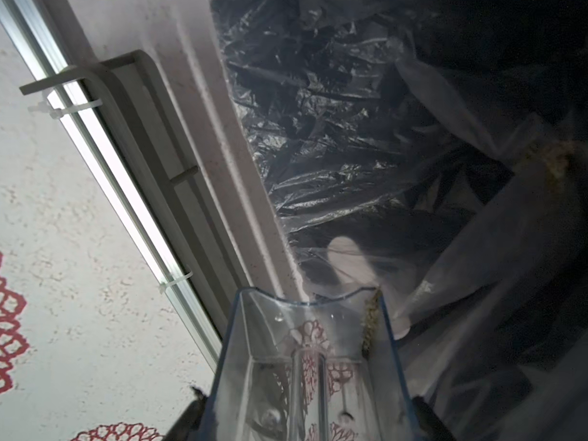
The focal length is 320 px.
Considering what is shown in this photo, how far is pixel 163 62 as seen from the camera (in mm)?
347

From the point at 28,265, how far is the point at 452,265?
1.389 feet

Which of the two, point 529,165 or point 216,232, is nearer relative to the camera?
point 529,165

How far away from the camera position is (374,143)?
230mm

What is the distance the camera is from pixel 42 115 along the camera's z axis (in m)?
0.323

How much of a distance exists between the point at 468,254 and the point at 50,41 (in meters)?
0.348

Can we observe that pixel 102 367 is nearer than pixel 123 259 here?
No

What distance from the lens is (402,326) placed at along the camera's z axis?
0.179 m

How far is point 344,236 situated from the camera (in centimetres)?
22.3

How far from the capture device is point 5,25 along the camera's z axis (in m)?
0.270

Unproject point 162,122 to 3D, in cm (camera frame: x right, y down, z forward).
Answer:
(-10.0, -7.0, 25.9)

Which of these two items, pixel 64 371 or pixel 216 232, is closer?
pixel 216 232

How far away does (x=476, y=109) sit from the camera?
0.560ft

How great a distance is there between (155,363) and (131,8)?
40.9 cm

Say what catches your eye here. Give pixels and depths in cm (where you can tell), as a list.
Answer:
- tray (315,394)
- bag liner (554,162): 12.6 cm

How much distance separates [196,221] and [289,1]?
0.176 meters

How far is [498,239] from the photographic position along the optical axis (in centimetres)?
14.3

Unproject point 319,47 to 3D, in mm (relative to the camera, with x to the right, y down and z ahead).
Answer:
(17, -101, 208)
